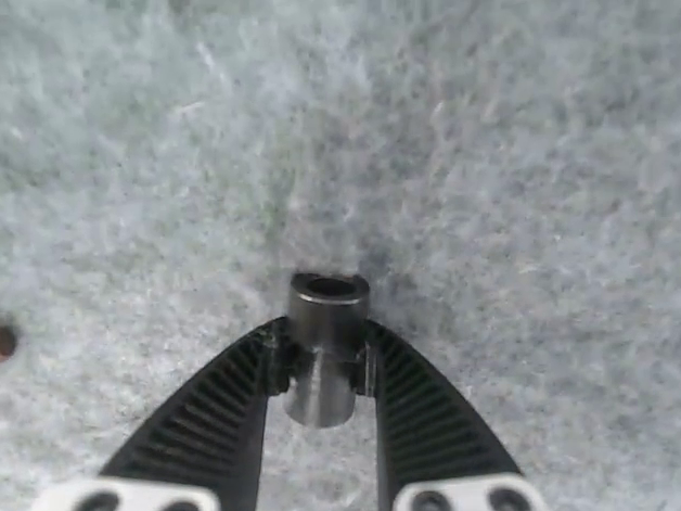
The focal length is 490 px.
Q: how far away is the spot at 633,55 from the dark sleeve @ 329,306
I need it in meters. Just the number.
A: 0.080
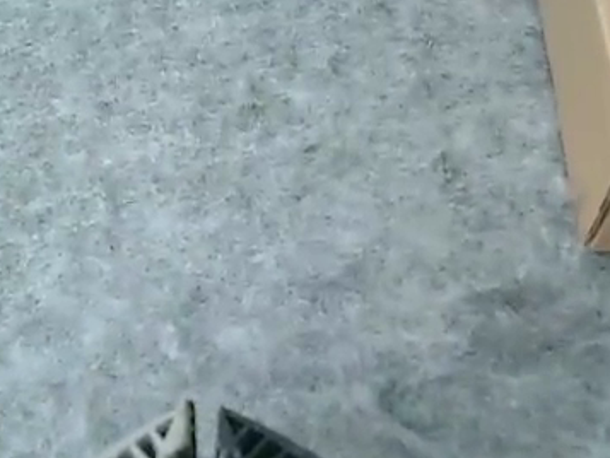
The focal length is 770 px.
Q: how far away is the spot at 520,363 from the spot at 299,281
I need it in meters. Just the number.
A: 0.060
